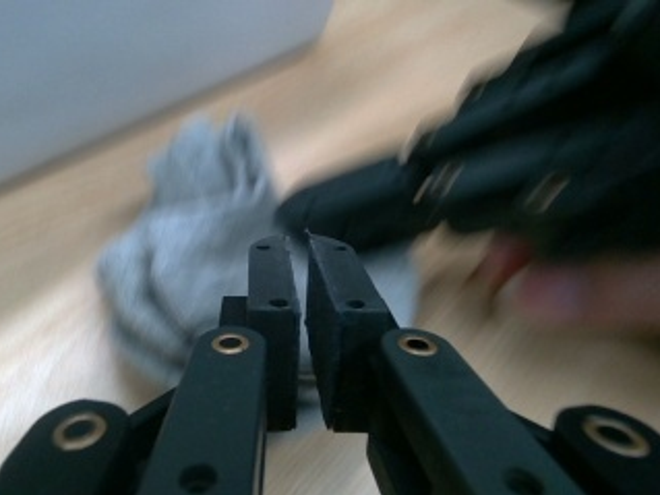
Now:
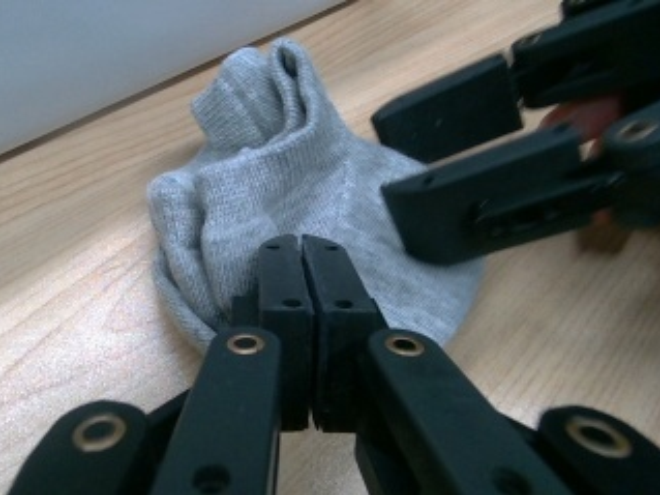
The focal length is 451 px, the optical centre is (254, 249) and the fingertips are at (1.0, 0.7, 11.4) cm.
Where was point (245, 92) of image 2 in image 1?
[196, 163]
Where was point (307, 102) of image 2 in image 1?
[254, 173]
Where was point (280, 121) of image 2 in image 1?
[228, 187]
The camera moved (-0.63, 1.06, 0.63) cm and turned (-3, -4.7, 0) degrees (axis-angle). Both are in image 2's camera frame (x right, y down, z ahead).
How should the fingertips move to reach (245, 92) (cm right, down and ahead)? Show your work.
Match in image 1: (196, 163)
Lens distortion: small
With the camera's turn undone = (196, 163) rotated by (3, 4.7, 0) degrees = (233, 139)
Shift in y = 139 − 92 = 47 px
Pixels from centre = 139 − 249 = -110 px
Depth = (focal length × move down − pixels from centre × move ahead) ÷ shift = (451 × 1.06 − (-110) × 0.63) ÷ 47 = (478.06 − (-69.3)) ÷ 47 = 547.36 ÷ 47 = 11.6 cm
Right of the camera = (x − centre x) × depth ÷ focal length = (245 − 254) × 11.6 ÷ 451 = -0.2 cm
Down from the camera = (y − centre y) × depth ÷ focal length = (92 − 249) × 11.6 ÷ 451 = -4.0 cm
From the fingertips = (right, down, depth) − fingertips = (-0.2, -4.0, 11.6) − (1.0, 0.7, 11.4) = (-1.2, -4.7, 0.2) cm
Between the fingers? no
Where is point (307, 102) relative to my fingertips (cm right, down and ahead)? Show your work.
Match in image 1: (254, 173)
Lens distortion: small
With the camera's turn undone = (254, 173) rotated by (3, 4.7, 0) degrees = (291, 148)
Shift in y = 148 − 102 = 46 px
Pixels from centre = 148 − 249 = -101 px
Depth = (focal length × move down − pixels from centre × move ahead) ÷ shift = (451 × 1.06 − (-101) × 0.63) ÷ 46 = (478.06 − (-63.63)) ÷ 46 = 541.69 ÷ 46 = 11.8 cm
Right of the camera = (x − centre x) × depth ÷ focal length = (307 − 254) × 11.8 ÷ 451 = 1.4 cm
Down from the camera = (y − centre y) × depth ÷ focal length = (102 − 249) × 11.8 ÷ 451 = -3.8 cm
From the fingertips = (right, down, depth) − fingertips = (1.4, -3.8, 11.8) − (1.0, 0.7, 11.4) = (0.4, -4.5, 0.4) cm
Between the fingers? no
